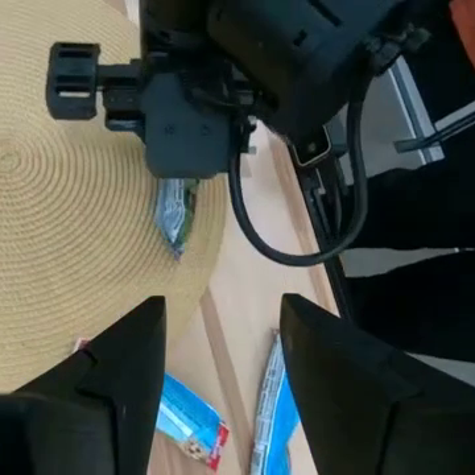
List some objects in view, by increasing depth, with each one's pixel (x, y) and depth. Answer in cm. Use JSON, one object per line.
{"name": "blue snack packet", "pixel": [194, 425], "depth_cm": 30.4}
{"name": "blue snack packet", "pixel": [277, 417], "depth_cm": 33.3}
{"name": "blue snack packet", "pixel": [174, 211], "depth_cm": 34.3}

